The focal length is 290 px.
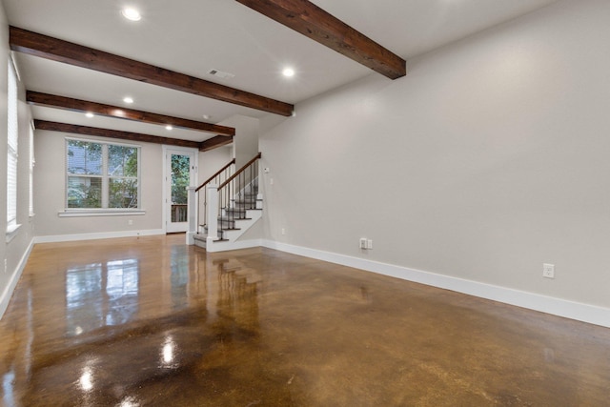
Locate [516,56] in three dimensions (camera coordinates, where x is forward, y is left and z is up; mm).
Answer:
(2875, -2065, 1436)

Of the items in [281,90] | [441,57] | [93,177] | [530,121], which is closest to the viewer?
[530,121]

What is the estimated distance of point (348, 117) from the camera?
14.8 feet

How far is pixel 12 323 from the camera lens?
242cm

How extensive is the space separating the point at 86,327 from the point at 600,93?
15.2ft

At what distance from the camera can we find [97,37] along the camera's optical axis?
320cm

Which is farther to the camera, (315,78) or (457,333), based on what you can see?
(315,78)

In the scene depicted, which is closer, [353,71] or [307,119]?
[353,71]

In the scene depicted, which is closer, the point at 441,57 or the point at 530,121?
the point at 530,121

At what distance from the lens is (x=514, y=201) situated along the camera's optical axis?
9.53 feet

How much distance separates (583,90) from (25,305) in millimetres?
5434

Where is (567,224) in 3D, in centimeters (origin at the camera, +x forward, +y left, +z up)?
(261, -233, -19)

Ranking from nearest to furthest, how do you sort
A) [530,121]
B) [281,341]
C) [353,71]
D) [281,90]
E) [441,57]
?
[281,341]
[530,121]
[441,57]
[353,71]
[281,90]

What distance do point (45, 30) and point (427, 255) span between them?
4.91 meters

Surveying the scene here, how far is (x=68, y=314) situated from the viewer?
2.63 meters

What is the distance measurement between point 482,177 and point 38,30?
492cm

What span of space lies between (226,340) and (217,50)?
3.16 m

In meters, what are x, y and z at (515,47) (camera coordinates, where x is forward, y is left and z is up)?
(2.88, -2.06, 1.53)

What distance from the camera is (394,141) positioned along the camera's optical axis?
3.92m

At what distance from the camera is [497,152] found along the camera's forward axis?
3.00m

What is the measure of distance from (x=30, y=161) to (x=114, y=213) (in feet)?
8.40

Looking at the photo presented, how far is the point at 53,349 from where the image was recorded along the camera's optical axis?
2020mm

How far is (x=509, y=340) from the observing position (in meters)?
2.19
